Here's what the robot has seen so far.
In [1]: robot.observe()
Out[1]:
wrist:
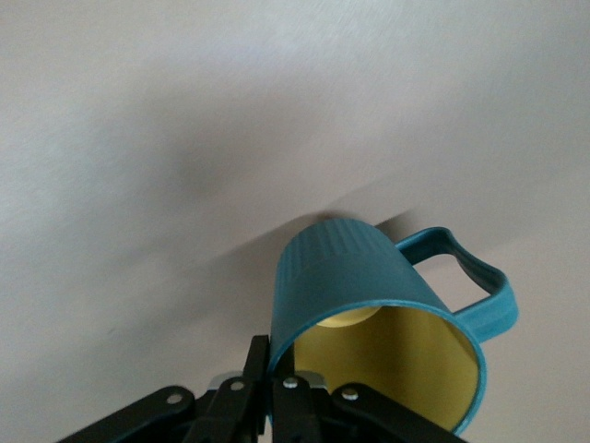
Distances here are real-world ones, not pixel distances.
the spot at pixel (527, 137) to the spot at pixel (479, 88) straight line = 48 mm
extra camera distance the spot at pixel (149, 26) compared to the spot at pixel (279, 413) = 91 mm
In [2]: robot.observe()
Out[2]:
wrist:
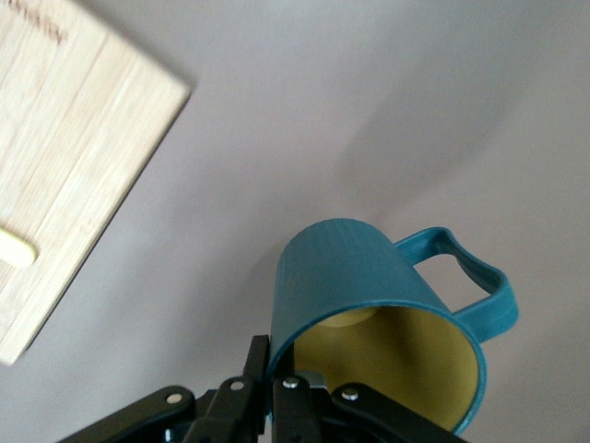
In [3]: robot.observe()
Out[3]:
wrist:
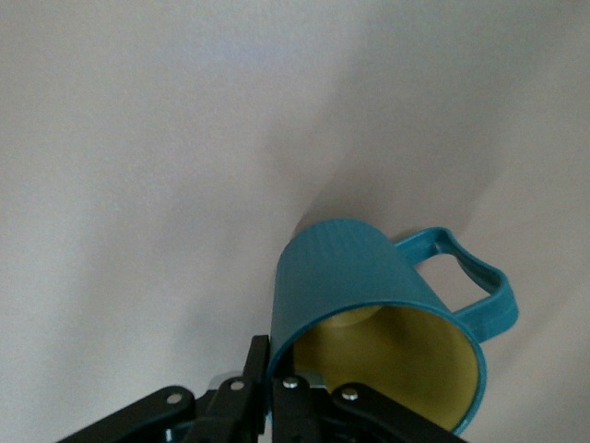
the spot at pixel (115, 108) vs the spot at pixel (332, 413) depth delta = 82 mm
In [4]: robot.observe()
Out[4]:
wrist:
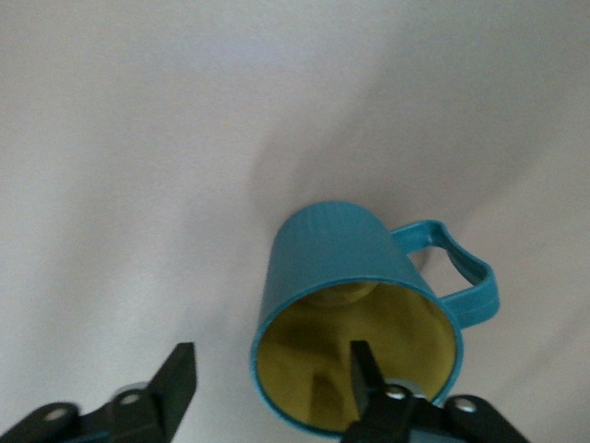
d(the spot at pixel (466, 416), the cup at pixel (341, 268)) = 55 mm
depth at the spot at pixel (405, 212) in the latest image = 212 mm
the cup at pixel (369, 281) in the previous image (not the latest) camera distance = 126 mm
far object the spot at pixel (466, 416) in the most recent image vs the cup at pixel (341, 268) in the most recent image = the cup at pixel (341, 268) in the most recent image
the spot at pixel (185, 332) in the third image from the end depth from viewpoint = 356 mm
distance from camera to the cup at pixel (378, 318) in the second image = 219 mm
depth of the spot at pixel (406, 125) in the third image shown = 203 mm
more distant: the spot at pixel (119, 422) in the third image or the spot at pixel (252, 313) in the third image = the spot at pixel (252, 313) in the third image
